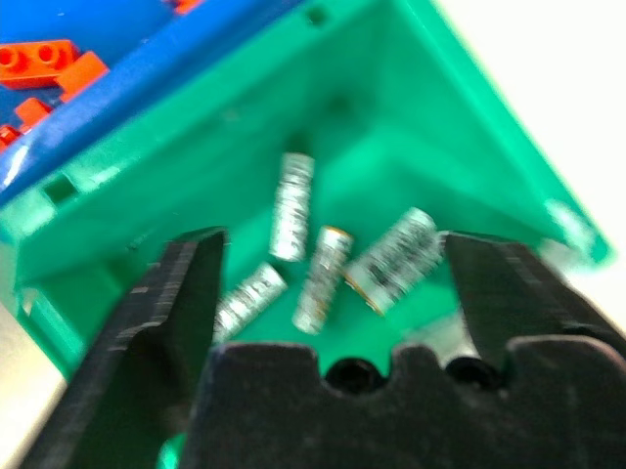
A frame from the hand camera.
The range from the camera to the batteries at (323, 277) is 17 cm.
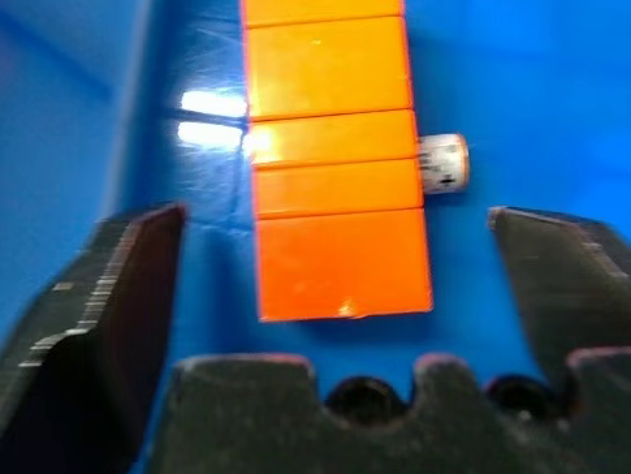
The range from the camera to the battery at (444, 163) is 11 cm.
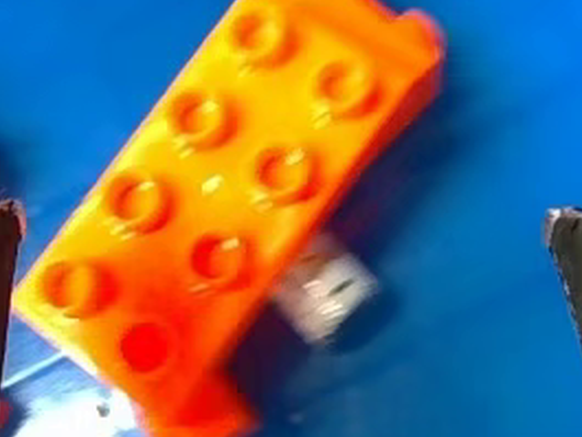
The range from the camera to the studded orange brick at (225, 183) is 12 cm.
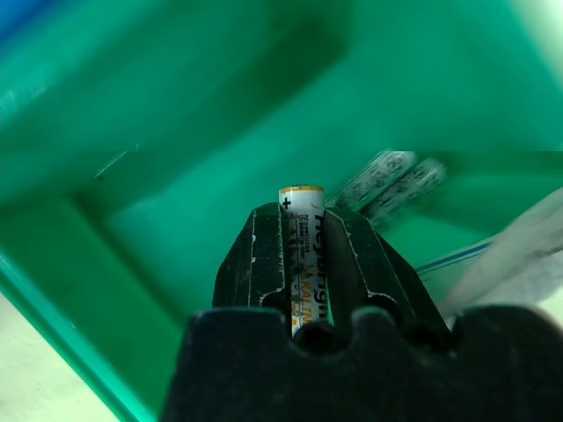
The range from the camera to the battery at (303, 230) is 10 cm.
